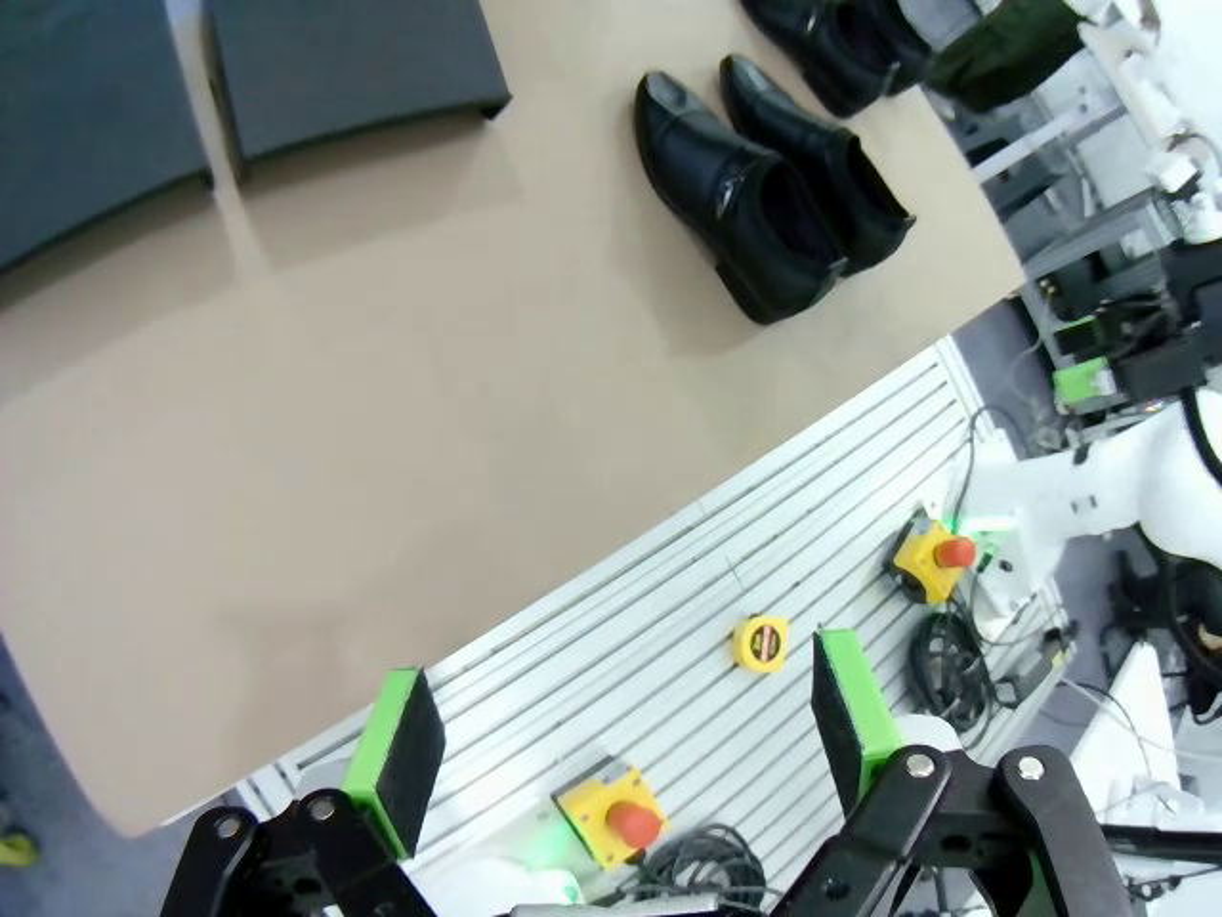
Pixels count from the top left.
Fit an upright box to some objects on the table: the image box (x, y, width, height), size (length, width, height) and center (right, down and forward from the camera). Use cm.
- black leather shoe: [634, 71, 212, 254], [26.0, 8.8, 8.7], [9.5, -24.1, 58.2] cm

